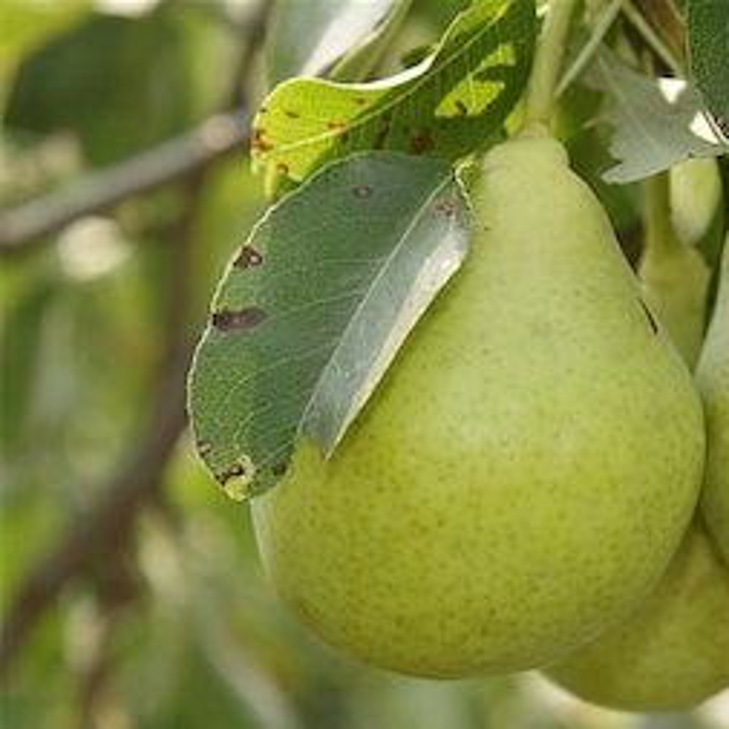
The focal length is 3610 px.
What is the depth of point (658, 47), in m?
0.656
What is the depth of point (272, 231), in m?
0.595
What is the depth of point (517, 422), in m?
0.584
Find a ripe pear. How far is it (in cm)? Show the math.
Location: (502, 450)
Edge pixels: (393, 669), (606, 220)
Size in the image = sqrt((606 - 393)^2 + (669 - 220)^2) = 497 px
Actual size ≈ 8.2 cm
Distance from the camera = focal length * actual size / size in the image = 3610 * 8.2 / 497 = 59.6 cm
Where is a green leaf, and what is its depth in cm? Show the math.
Location: (321, 309)
Edge pixels: (208, 468), (427, 159)
Size in the image = sqrt((427 - 208)^2 + (468 - 159)^2) = 379 px
Actual size ≈ 6.2 cm
Distance from the camera = focal length * actual size / size in the image = 3610 * 6.2 / 379 = 59.1 cm
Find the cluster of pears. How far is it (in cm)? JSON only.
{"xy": [687, 465], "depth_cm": 60.5}
